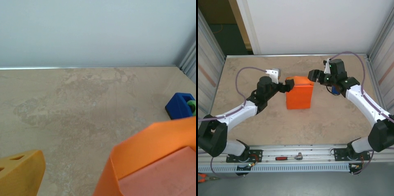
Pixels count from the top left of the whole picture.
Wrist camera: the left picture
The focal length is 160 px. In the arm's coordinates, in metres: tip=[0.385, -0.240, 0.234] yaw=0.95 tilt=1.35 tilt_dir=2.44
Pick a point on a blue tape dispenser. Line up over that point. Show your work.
Blue tape dispenser: pixel (181, 105)
Where the gripper would land: (114, 164)
Error right in the image ≈ 0.224 m
Error up in the image ≈ 0.272 m
Image right, in the arm's axes = (cos(yaw), sin(yaw)) = (cos(0.95), sin(0.95)) = (0.582, 0.813)
Image up, in the arm's axes = (-sin(yaw), cos(yaw)) = (-0.813, 0.582)
Move = error right · image right + error up · image up = 0.224 · (0.582, 0.813) + 0.272 · (-0.813, 0.582) = (-0.091, 0.340) m
New position = tip + move = (0.385, -0.240) + (-0.091, 0.340) = (0.294, 0.100) m
Distance to move = √((-0.091)² + 0.340²) = 0.352 m
Already lined up (within 0.02 m)? 0.352 ≥ 0.02, so no
